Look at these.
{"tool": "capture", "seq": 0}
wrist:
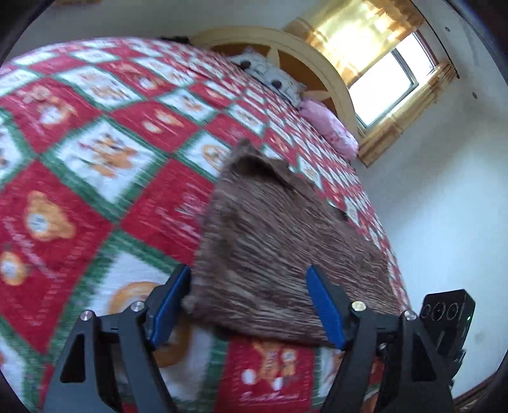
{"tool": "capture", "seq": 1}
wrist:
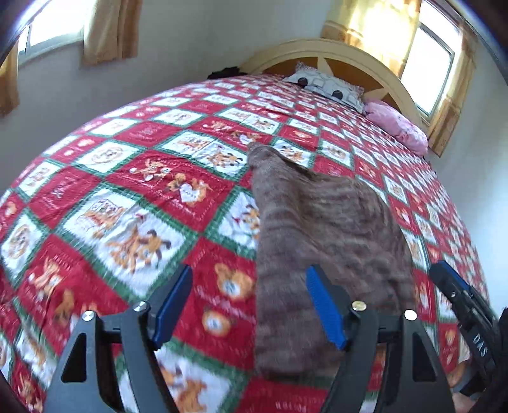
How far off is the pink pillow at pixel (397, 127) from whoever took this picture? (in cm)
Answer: 93.5 cm.
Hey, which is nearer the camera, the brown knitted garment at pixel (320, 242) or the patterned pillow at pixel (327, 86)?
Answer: The brown knitted garment.
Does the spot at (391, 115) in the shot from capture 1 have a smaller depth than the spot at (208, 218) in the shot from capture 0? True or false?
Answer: False.
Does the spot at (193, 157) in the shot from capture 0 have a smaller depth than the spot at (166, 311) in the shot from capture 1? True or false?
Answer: False.
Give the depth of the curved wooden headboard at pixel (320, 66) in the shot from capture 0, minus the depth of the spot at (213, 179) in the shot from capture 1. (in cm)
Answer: 91.6 cm.
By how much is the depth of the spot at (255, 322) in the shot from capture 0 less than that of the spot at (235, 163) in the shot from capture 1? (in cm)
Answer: 16.2 cm.
